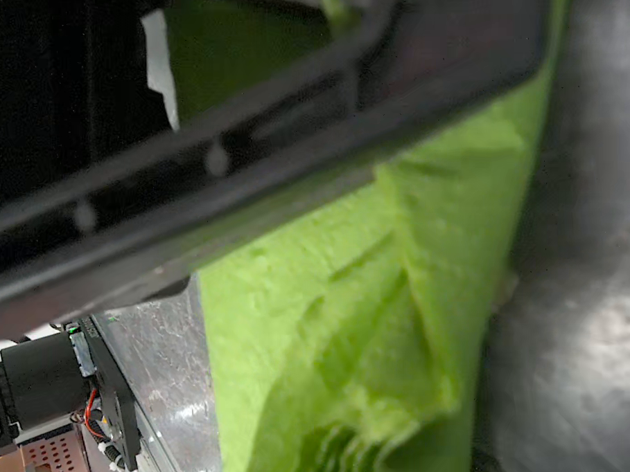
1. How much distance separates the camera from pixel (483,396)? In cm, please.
6.6
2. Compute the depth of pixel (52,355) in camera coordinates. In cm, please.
34.0
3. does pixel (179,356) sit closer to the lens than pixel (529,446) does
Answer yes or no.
No.
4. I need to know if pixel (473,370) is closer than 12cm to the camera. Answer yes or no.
Yes.
